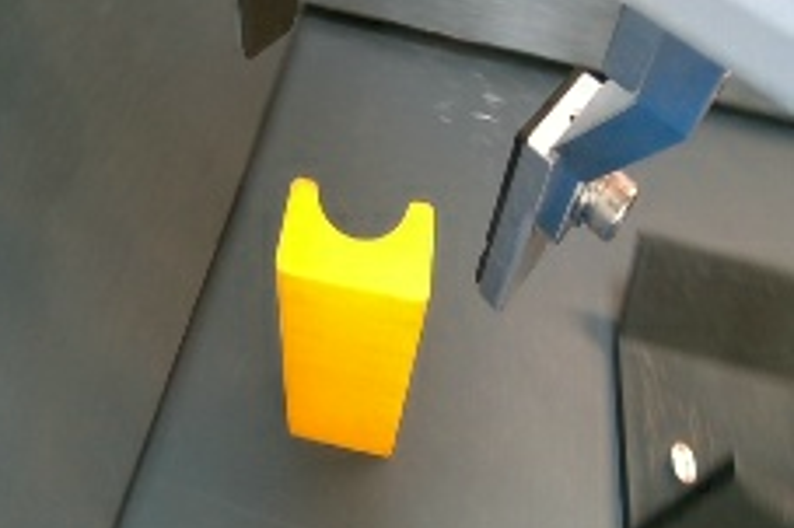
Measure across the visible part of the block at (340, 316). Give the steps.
Real span ≈ 4.6 cm
Edges: (280, 304), (420, 333)
Span in pixels = √((420 − 280)² + (333 − 304)²) = 143 px
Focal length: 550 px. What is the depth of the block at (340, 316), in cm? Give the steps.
Depth = focal length × real span / span in pixels = 550 × 4.6 / 143 = 17.7 cm
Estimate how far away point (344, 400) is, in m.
0.216
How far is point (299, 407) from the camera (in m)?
0.229
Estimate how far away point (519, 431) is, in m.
0.253
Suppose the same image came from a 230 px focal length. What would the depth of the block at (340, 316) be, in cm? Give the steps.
Depth = focal length × real span / span in pixels = 230 × 4.6 / 143 = 7.4 cm
